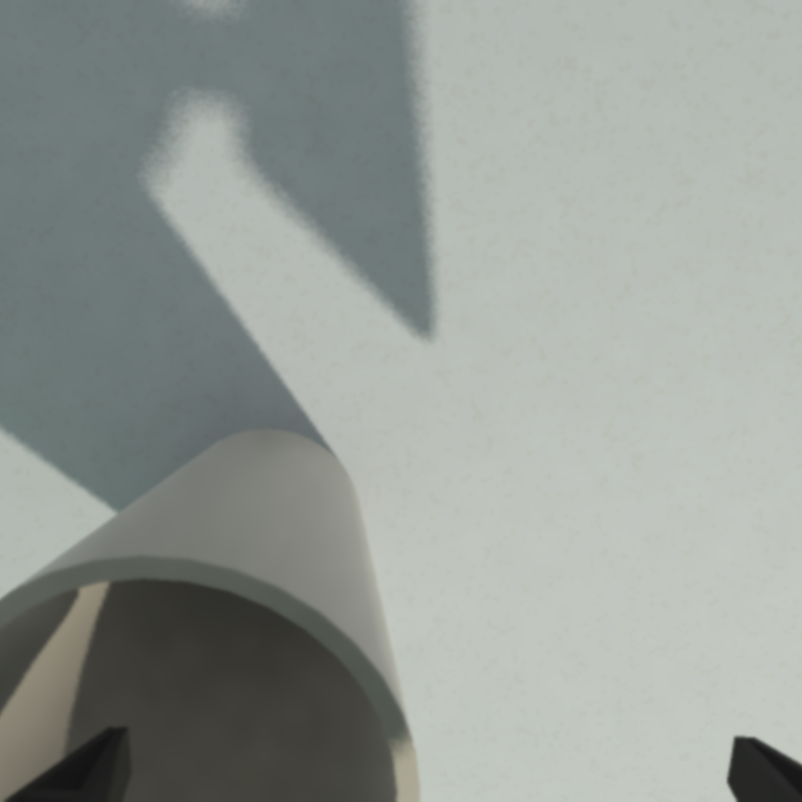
Compute the displacement from the fingertips to the spot at <314, 14> in the end-effector frame.
left: 2.0 centimetres, then up: 11.9 centimetres, then forward: 8.5 centimetres

How far must the end effector move forward until its tips are level with the cup?
around 5.2 centimetres

how much sideways and how much vertical for the gripper to target the spot at <360, 223>
left: 1.0 centimetres, then up: 7.5 centimetres

